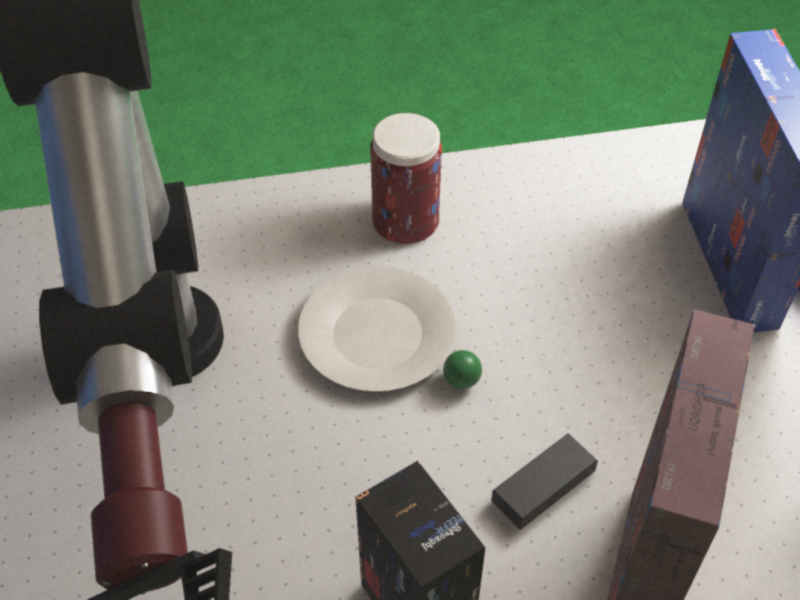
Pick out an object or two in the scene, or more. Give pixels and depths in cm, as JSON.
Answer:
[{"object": "box", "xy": [751, 180], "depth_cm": 114.1}]

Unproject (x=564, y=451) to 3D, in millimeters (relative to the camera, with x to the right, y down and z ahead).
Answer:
(168, 155, 1099)

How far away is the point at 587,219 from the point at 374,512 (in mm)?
587

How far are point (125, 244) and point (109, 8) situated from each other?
0.172 m

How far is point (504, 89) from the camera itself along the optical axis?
2.893 meters

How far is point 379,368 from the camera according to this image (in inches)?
46.83

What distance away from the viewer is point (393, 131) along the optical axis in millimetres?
1226

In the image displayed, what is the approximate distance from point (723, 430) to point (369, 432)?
0.445 m

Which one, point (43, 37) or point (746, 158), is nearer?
point (43, 37)

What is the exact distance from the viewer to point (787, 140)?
1.049 meters

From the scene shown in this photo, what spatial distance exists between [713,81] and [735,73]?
6.101 feet

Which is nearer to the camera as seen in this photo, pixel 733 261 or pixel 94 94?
pixel 94 94

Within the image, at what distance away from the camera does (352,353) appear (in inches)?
47.35

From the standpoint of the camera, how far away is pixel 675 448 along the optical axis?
2.566 ft

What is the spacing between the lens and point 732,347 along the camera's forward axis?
0.840 m

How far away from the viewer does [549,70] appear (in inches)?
115.89

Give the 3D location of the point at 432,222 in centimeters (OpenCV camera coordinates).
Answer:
(3.9, -9.4, 129.8)

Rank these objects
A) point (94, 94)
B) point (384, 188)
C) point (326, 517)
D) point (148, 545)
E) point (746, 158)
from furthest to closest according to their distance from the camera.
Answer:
point (384, 188)
point (746, 158)
point (326, 517)
point (94, 94)
point (148, 545)
